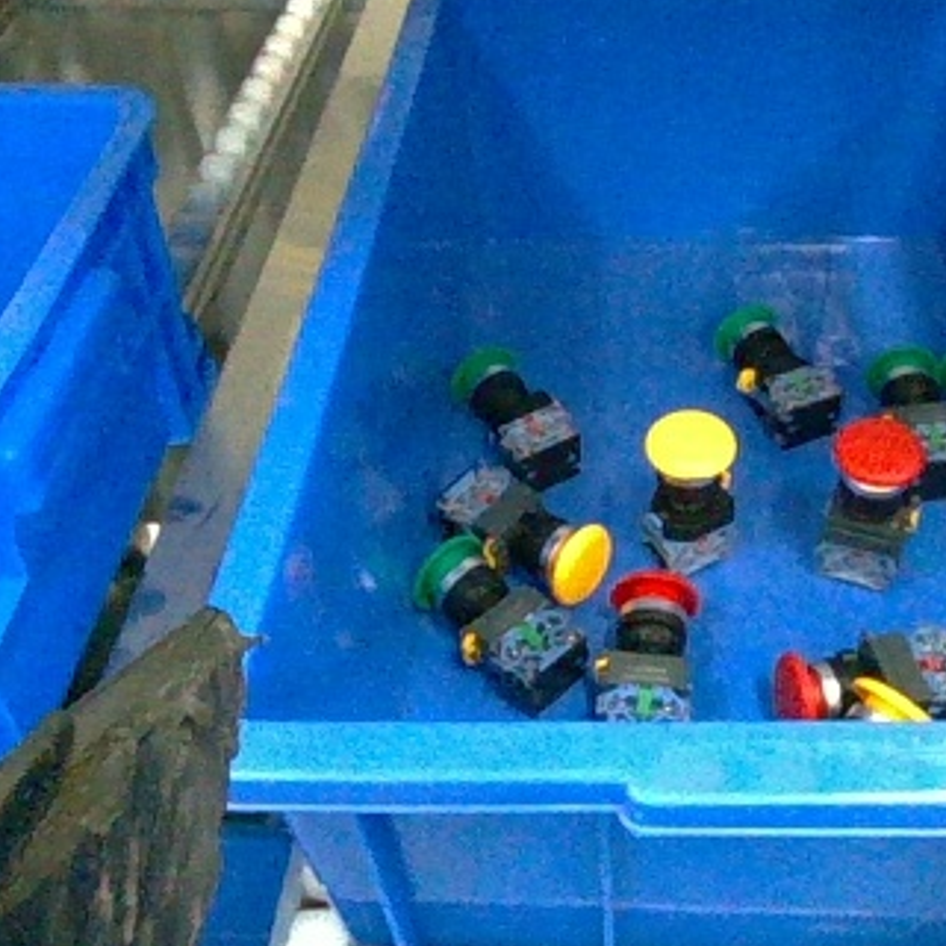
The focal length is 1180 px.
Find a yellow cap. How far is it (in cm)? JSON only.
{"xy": [694, 443], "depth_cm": 53.5}
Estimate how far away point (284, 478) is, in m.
0.373
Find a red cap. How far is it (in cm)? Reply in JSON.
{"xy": [876, 449], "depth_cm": 52.5}
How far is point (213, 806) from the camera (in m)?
0.094
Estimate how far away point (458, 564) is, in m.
0.523
